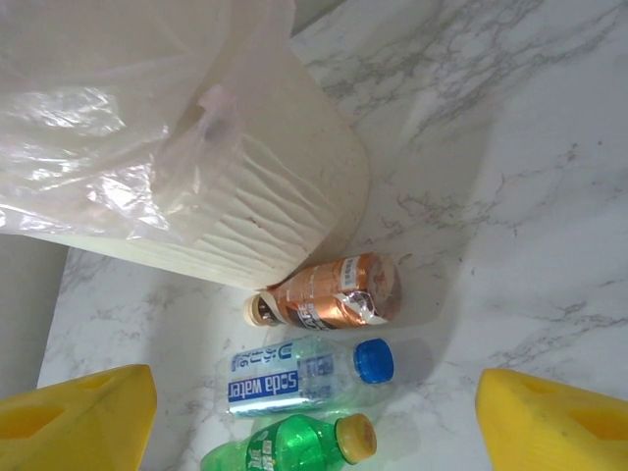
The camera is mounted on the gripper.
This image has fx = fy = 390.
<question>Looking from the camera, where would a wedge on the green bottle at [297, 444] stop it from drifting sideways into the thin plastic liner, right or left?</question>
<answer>left</answer>
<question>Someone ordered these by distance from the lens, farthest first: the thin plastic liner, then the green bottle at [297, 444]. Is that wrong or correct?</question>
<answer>wrong</answer>
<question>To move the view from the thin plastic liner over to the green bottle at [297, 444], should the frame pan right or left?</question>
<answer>right</answer>
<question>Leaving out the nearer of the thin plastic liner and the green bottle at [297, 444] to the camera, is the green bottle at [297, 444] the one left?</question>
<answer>yes</answer>
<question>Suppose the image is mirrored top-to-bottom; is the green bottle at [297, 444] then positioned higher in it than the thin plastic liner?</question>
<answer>yes</answer>
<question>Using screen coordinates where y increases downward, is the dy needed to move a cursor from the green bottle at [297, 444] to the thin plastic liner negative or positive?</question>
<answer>negative</answer>
